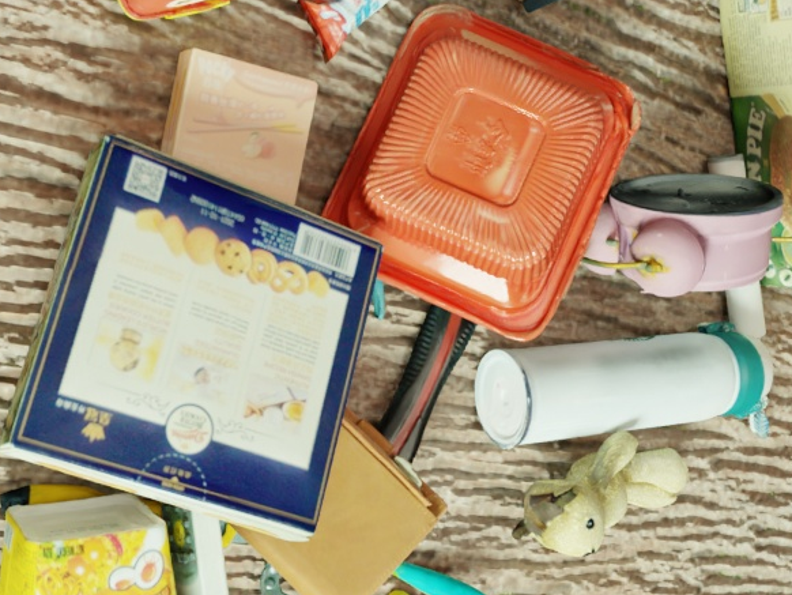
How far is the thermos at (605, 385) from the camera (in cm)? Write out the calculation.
Edges: (475, 402), (770, 368)
True size across the view ~ 21.1 cm
Size in the image = sqrt((770 - 475)**2 + (402 - 368)**2) = 297 px
Focal length ~ 1250 px
Depth = focal length * true size / size in the image = 1250 * 21.1 / 297 = 88.8 cm
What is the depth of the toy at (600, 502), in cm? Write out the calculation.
Edges: (517, 539), (665, 447)
True size across the view ~ 12.1 cm
Size in the image = sqrt((665 - 517)**2 + (539 - 447)**2) = 174 px
Depth = focal length * true size / size in the image = 1250 * 12.1 / 174 = 86.9 cm
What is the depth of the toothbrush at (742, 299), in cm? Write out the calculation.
Edges: (724, 155), (762, 438)
True size across the view ~ 21.7 cm
Size in the image = sqrt((762 - 724)**2 + (438 - 155)**2) = 286 px
Depth = focal length * true size / size in the image = 1250 * 21.7 / 286 = 94.8 cm
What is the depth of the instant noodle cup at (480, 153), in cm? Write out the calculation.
Edges: (542, 42), (421, 299)
True size across the view ~ 17.8 cm
Size in the image = sqrt((542 - 421)**2 + (299 - 42)**2) = 284 px
Depth = focal length * true size / size in the image = 1250 * 17.8 / 284 = 78.3 cm
